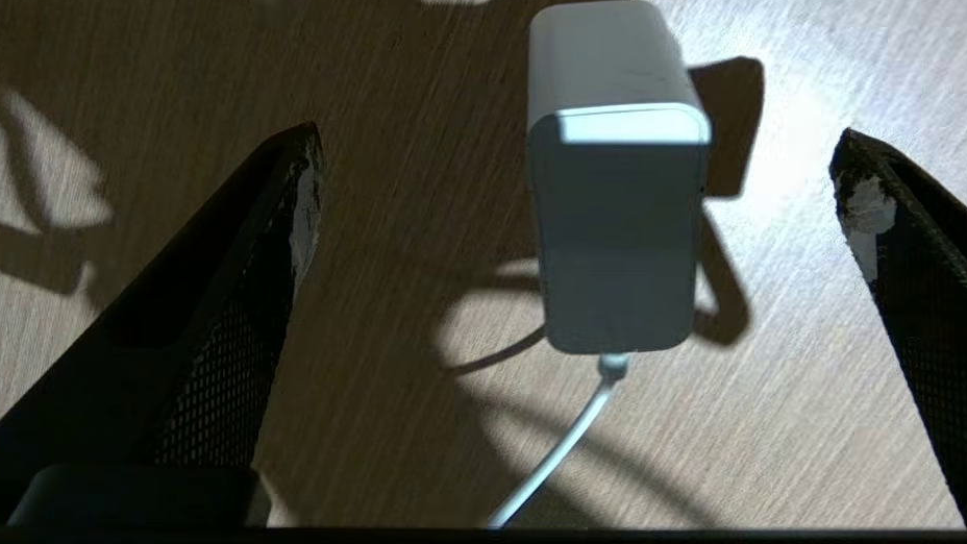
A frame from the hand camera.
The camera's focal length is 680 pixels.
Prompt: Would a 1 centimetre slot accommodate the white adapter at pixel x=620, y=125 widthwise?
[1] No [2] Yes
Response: 1

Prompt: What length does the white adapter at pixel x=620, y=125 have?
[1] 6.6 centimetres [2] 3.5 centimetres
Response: 1

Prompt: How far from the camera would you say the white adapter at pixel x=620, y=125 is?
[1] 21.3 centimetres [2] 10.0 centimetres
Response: 2

